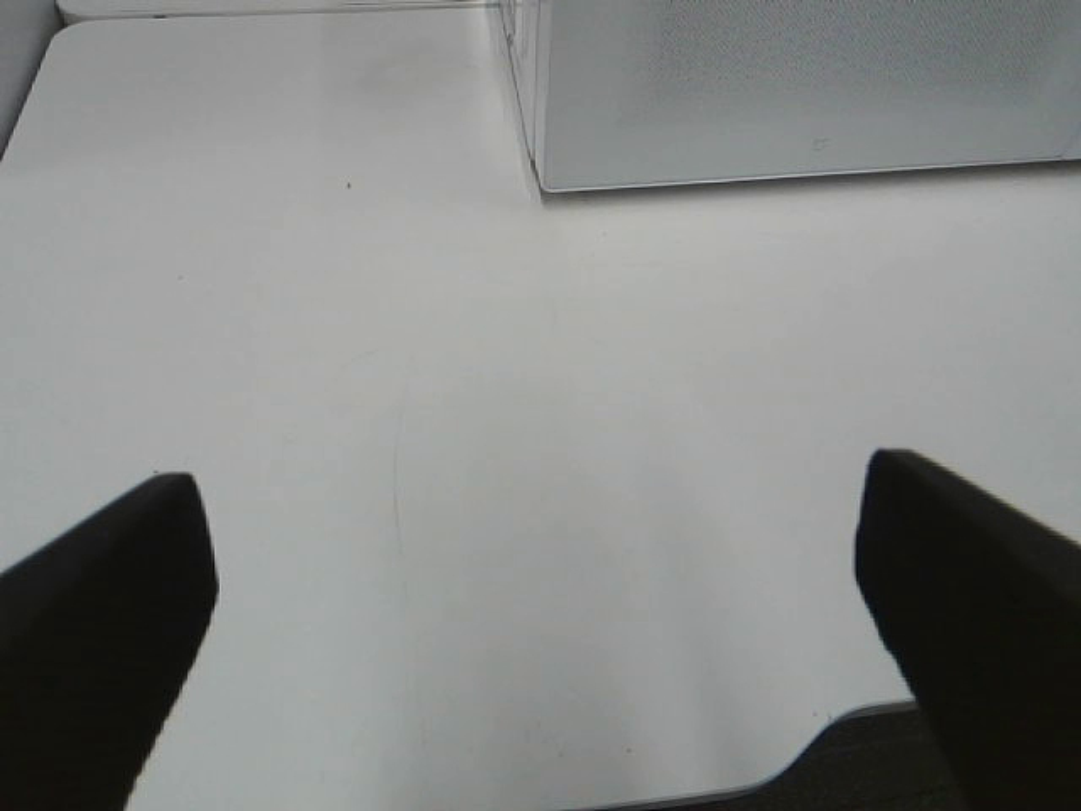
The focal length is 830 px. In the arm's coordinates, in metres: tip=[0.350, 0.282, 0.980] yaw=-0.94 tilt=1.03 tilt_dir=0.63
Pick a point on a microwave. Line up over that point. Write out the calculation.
Microwave: pixel (639, 92)
Going straight down, the gripper lands: below the picture
Offset right in the picture ≈ 0.061 m
Offset up in the picture ≈ 0.372 m
Picture right, in the arm's axes = (cos(yaw), sin(yaw)) = (cos(-0.94), sin(-0.94)) = (0.590, -0.808)
Picture up, in the arm's axes = (-sin(yaw), cos(yaw)) = (0.808, 0.590)
Move = offset right · picture right + offset up · picture up = 0.061 · (0.590, -0.808) + 0.372 · (0.808, 0.590) = (0.337, 0.170) m
Goal = tip + move = (0.350, 0.282) + (0.337, 0.170) = (0.687, 0.452) m
Length of the move = √(0.337² + 0.170²) = 0.377 m
Lined up before moving (within 0.02 m)? 0.377 ≥ 0.02, so no
